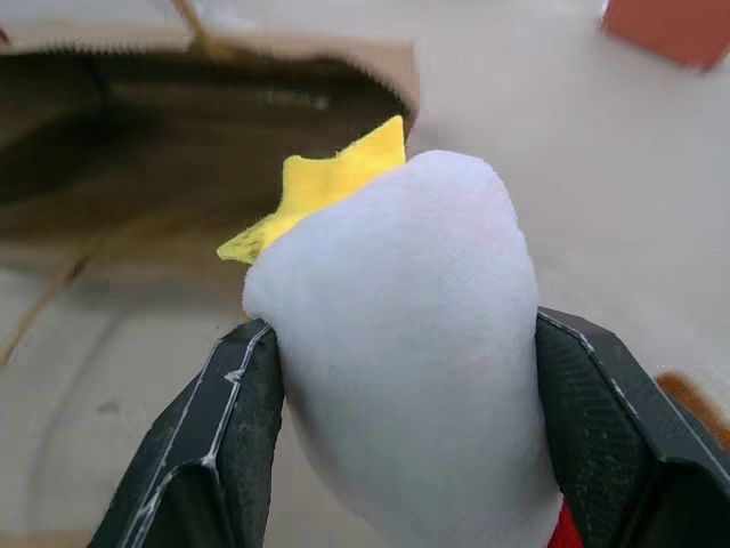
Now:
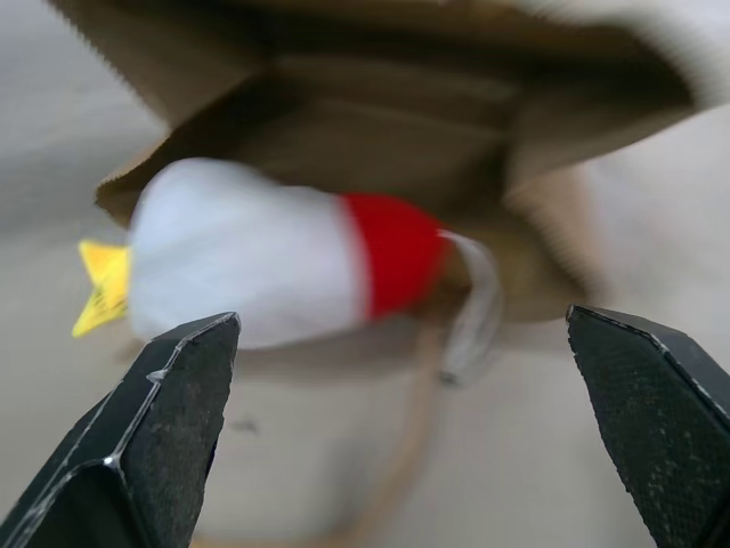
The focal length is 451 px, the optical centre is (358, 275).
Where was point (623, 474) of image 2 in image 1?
on the gripper
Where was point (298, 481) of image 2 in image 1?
hidden
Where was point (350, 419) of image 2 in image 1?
hidden
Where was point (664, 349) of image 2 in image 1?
on the gripper
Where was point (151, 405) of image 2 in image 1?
on the gripper
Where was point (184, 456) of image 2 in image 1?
on the gripper
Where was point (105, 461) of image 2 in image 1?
on the gripper
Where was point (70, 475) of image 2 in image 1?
on the gripper
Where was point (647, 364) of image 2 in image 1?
on the gripper
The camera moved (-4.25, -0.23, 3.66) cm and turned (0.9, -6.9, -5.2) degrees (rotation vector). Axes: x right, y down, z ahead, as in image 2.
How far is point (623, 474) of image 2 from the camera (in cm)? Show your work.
Match in image 1: it moves with the camera, so can't triangulate
Depth by eye ≈ 8.0 cm
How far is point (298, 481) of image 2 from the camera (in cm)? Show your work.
Match in image 1: hidden, so can't triangulate
Depth by eye ≈ 13.9 cm
